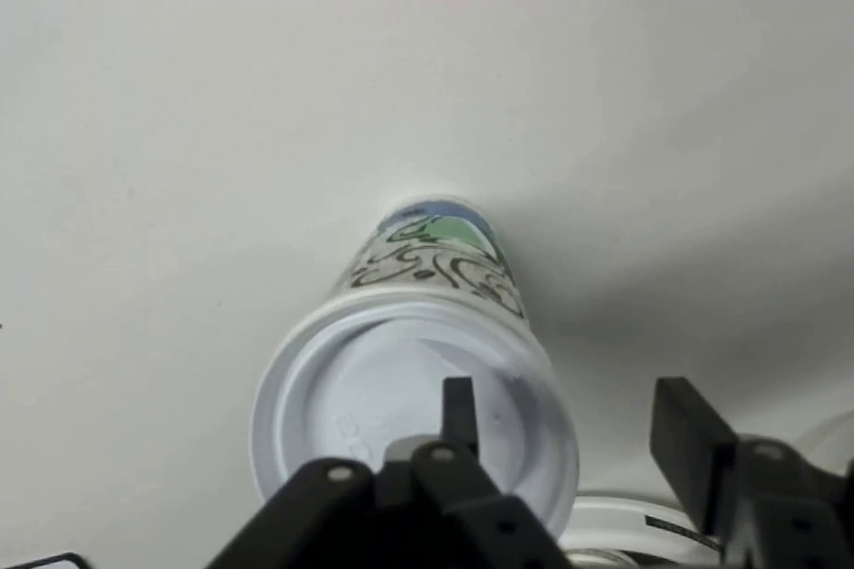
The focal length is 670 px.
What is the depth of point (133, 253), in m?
0.309
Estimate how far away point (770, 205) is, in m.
0.283
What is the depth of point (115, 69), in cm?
26.6
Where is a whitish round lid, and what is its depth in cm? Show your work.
Position in the image: (350, 390)
Edge pixels: (261, 384), (569, 424)
Size in pixels = √((569 - 261)² + (424 - 384)²) = 311 px
Physical size ≈ 8.3 cm
Distance = focal length · physical size / size in pixels = 670 · 8.3 / 311 = 17.9 cm
